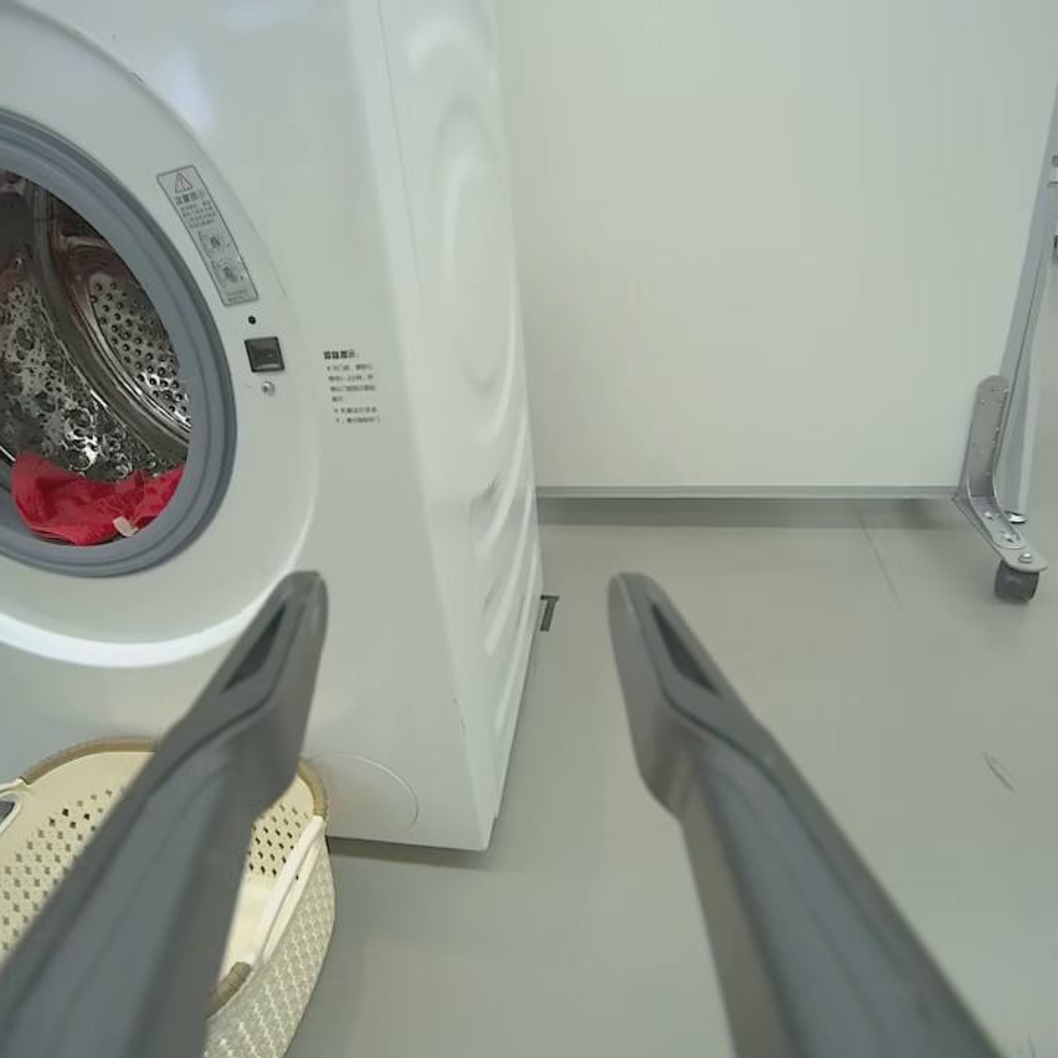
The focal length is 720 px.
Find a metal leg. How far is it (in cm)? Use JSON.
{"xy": [1017, 578], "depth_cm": 80.7}
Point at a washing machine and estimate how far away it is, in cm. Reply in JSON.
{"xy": [175, 291], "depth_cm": 42.9}
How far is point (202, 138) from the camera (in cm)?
36.4
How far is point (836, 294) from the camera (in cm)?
83.4
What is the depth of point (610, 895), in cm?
59.0
